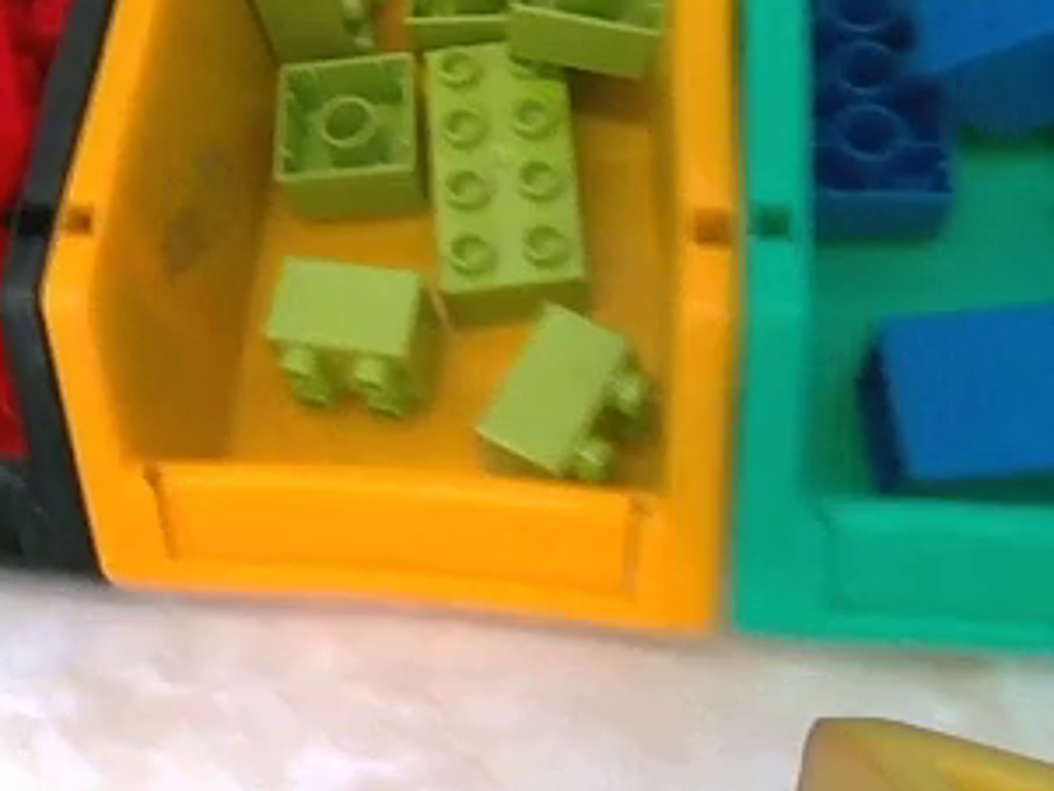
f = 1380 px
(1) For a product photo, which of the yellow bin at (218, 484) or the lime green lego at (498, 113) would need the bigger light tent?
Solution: the yellow bin
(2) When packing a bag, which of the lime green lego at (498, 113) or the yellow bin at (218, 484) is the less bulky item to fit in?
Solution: the lime green lego
